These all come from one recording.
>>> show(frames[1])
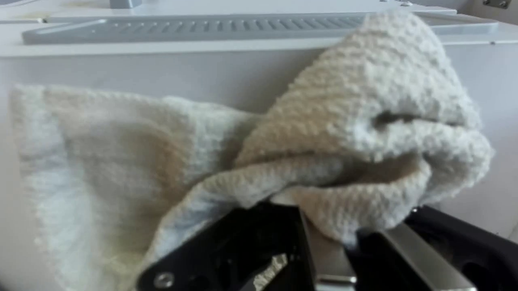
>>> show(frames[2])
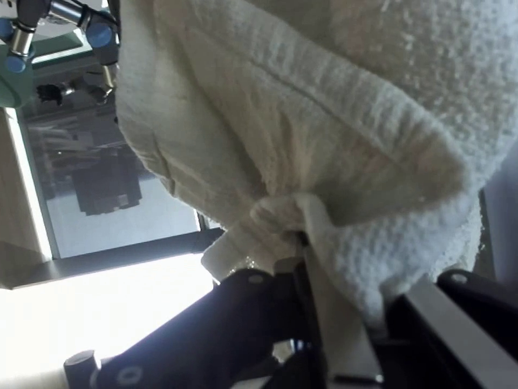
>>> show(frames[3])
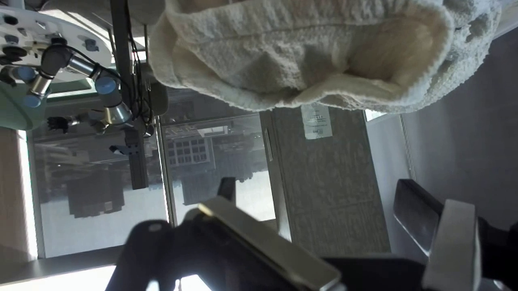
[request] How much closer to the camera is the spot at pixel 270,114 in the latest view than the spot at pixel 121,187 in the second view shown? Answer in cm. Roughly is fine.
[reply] 127 centimeters
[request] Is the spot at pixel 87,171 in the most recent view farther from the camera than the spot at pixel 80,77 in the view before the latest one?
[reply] yes
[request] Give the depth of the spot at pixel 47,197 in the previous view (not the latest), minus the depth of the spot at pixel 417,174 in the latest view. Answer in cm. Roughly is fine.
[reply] 91 centimeters
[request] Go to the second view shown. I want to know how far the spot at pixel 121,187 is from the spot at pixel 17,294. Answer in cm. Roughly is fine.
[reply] 120 centimeters
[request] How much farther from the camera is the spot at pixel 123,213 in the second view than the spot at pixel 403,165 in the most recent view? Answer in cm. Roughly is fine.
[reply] 72 centimeters
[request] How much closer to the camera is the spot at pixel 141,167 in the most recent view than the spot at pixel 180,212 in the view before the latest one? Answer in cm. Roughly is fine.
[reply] 198 centimeters
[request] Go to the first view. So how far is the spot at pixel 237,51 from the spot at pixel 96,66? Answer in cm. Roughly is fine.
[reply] 5 centimeters
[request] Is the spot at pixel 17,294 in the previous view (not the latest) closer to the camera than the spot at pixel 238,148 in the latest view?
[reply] yes
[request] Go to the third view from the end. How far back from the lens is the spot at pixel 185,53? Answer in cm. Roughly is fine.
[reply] 10 centimeters
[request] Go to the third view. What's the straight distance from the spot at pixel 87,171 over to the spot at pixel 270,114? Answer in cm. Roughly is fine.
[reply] 238 centimeters
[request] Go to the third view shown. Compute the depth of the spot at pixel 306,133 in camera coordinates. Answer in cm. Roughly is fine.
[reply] 241 centimeters
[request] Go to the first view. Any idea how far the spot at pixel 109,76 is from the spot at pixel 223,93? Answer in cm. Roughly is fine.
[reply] 4 centimeters
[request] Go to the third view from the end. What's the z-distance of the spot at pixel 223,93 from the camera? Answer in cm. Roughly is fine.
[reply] 10 centimeters
